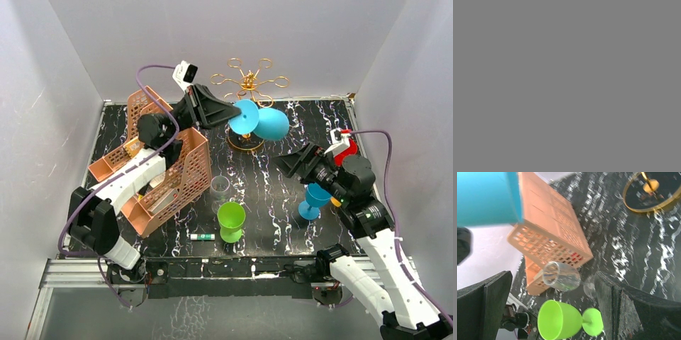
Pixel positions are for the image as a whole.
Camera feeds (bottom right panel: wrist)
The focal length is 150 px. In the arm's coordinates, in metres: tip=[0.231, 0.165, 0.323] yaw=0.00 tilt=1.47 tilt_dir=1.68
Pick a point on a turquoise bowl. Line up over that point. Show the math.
Turquoise bowl: pixel (476, 195)
Going straight down, the gripper lands at: (652, 311)
Gap right in the image ≈ 0.023 m (measured parallel to the ground, though from here the point appears left of the landing spot)
Gap up in the image ≈ 0.020 m
Image right, in the arm's axes = (cos(yaw), sin(yaw)) = (cos(0.00), sin(0.00)) = (1.000, 0.000)
Image up, in the arm's axes = (-sin(yaw), cos(yaw)) = (0.000, 1.000)
Move = gap right × image right + gap up × image up = 0.023 × (1.000, 0.000) + 0.020 × (0.000, 1.000) = (0.023, 0.020) m
Target = tip + move = (0.231, 0.165) + (0.023, 0.020) = (0.254, 0.185) m
Length of the move = √(0.023² + 0.020²) = 0.030 m
Lined up before moving (within 0.02 m)? 0.030 ≥ 0.02, so no
